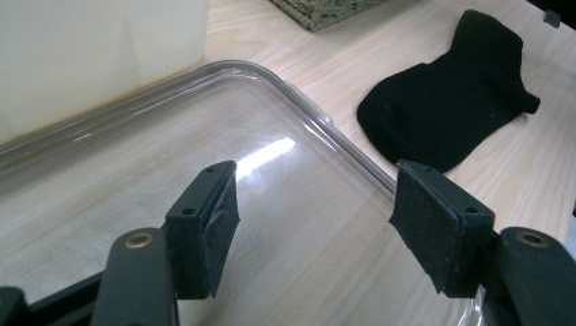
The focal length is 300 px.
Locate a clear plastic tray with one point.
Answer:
[272, 75]

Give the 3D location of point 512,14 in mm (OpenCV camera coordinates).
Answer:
(291, -194, 380)

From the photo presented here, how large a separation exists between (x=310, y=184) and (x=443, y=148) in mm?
104

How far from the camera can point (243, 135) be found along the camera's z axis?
0.551ft

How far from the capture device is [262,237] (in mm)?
140

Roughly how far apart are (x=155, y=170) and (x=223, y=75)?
3.07 inches

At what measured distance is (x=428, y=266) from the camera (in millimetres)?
82

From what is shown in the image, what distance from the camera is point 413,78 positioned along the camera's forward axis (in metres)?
0.235

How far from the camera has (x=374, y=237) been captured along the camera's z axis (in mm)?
155

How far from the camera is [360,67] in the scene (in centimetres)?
23.3

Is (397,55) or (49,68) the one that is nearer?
(49,68)

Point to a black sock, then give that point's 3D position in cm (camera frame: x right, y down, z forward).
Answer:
(448,116), at (12.1, -3.5, 22.1)

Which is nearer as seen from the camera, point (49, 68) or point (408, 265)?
point (49, 68)

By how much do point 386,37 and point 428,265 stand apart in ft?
0.784

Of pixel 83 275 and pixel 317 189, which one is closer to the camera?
pixel 83 275

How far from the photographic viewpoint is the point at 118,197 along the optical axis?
0.132 meters

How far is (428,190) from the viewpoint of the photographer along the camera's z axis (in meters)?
0.082

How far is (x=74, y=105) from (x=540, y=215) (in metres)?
0.284

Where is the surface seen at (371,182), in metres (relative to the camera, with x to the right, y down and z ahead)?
(0.049, 0.011, 0.174)
